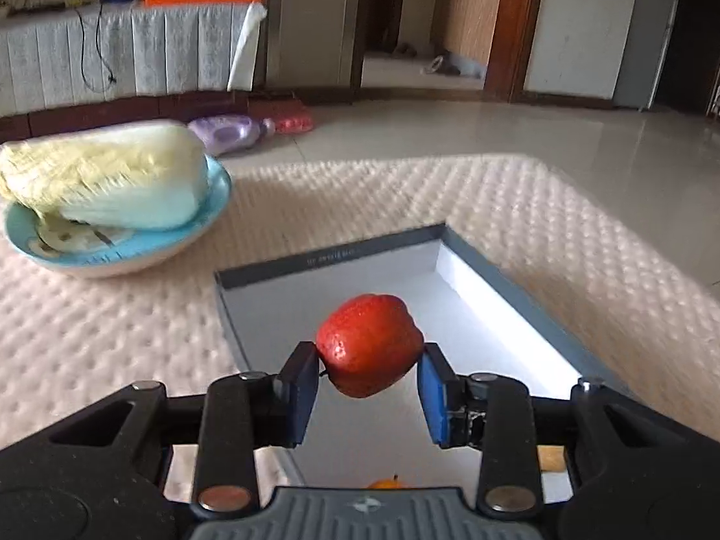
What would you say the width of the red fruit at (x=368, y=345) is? ~0.030 m.
